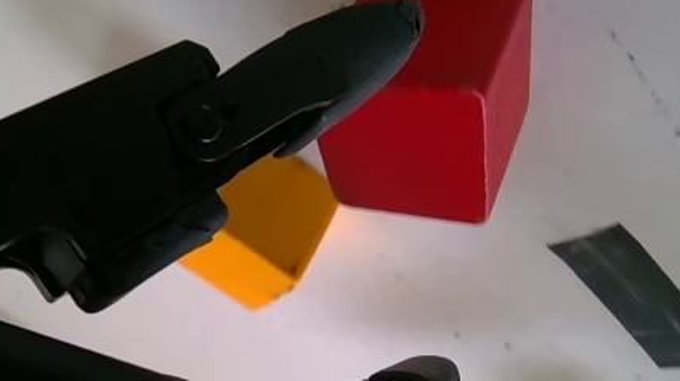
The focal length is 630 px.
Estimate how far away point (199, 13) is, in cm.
22.5
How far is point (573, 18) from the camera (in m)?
0.17
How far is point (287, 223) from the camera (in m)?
0.25
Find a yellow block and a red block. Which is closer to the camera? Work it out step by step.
Yellow block: pixel (283, 205), depth ≈ 25.4 cm
Red block: pixel (424, 151), depth ≈ 16.2 cm
Depths: 16.2 < 25.4
Closer: red block
